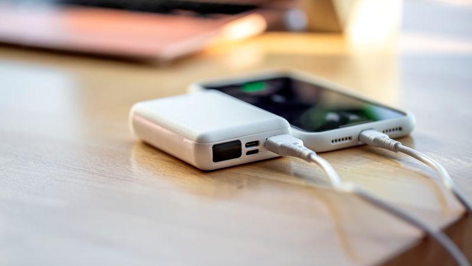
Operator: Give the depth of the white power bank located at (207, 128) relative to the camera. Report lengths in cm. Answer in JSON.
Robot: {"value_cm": 59.4}
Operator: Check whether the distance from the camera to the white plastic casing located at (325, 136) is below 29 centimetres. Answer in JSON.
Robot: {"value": false}
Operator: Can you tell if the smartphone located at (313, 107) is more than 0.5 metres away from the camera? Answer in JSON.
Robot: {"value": true}
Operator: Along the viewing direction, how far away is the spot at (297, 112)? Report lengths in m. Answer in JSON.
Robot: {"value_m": 0.665}
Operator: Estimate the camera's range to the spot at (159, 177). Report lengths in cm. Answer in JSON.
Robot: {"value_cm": 59.4}
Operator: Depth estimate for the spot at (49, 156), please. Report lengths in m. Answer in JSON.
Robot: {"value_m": 0.636}
